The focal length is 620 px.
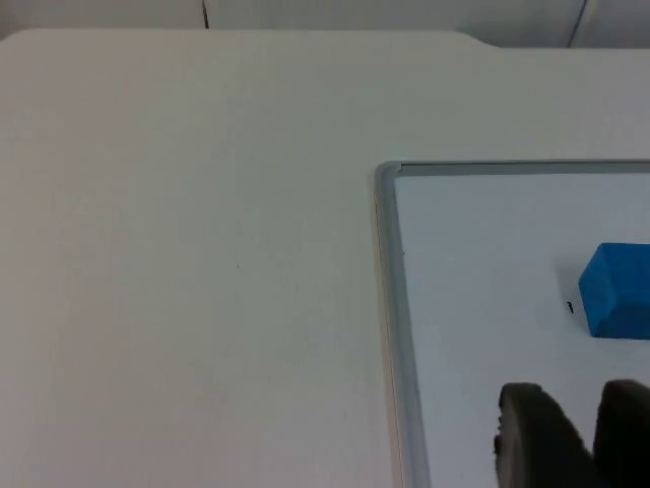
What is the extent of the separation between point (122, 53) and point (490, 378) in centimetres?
47.1

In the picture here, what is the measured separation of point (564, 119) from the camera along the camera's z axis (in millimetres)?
592

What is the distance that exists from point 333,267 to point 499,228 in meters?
0.14

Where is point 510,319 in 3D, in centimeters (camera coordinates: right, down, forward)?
(13.3, 4.7, 45.8)

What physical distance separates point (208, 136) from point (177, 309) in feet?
0.59

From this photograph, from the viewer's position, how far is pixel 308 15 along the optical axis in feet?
2.18

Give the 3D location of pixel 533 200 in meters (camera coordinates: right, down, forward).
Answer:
(0.172, -0.046, 0.527)

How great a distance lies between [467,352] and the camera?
441 millimetres

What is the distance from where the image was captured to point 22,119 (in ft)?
1.85

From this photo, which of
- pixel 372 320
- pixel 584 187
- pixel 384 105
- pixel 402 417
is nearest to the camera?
pixel 402 417

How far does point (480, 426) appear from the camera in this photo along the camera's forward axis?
16.12 inches

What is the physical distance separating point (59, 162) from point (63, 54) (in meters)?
0.15

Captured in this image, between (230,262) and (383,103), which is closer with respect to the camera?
(230,262)

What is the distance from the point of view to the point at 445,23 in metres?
0.68

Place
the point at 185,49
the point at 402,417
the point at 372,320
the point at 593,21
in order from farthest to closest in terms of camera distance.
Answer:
the point at 593,21, the point at 185,49, the point at 372,320, the point at 402,417

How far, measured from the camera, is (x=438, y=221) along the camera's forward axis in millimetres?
512

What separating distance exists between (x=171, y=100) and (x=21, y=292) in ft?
0.75

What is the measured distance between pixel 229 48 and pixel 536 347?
1.377ft

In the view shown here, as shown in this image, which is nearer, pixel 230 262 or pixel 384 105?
pixel 230 262

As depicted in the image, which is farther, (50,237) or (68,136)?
(68,136)

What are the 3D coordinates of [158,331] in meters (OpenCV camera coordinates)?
(-0.121, 0.055, 0.443)

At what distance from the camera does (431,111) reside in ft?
1.95

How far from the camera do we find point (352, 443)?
0.40 metres
